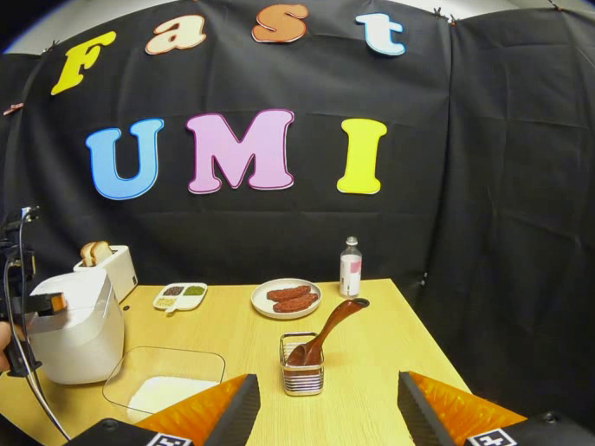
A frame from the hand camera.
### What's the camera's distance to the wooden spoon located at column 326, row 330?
approximately 42.3 centimetres

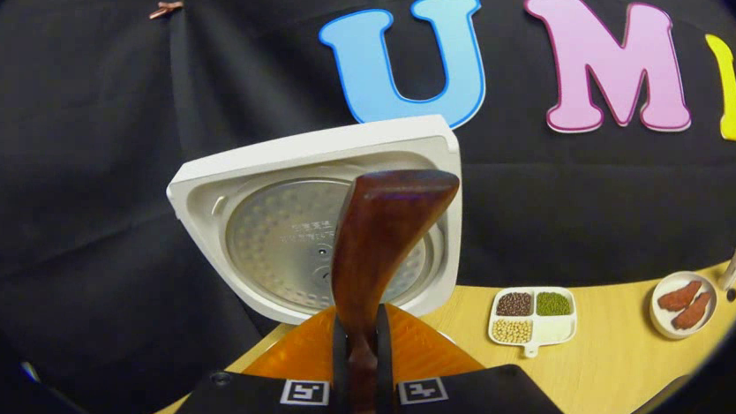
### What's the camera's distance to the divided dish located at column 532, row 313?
approximately 40.4 centimetres

